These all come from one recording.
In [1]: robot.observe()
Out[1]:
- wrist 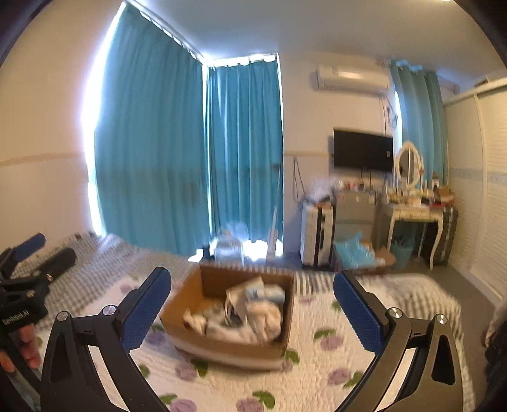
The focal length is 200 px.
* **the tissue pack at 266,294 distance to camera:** 358 mm
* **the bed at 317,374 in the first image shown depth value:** 254 mm
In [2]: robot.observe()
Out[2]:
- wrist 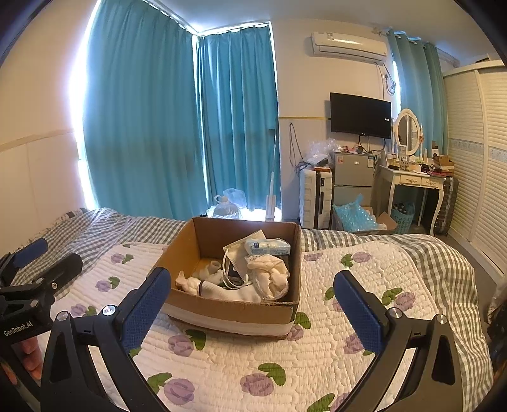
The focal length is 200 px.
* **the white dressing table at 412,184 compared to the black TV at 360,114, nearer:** the white dressing table
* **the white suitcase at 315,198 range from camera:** 1718 mm
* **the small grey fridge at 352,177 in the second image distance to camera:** 1602 mm
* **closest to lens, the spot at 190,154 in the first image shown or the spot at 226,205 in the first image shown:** the spot at 190,154 in the first image shown
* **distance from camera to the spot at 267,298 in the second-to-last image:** 350 mm
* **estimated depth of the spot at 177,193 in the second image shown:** 1788 mm
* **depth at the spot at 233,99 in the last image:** 1959 mm
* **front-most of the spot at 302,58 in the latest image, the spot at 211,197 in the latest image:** the spot at 302,58 in the latest image
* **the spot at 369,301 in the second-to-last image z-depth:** 69 mm
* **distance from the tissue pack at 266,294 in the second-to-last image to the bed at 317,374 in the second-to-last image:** 198 mm
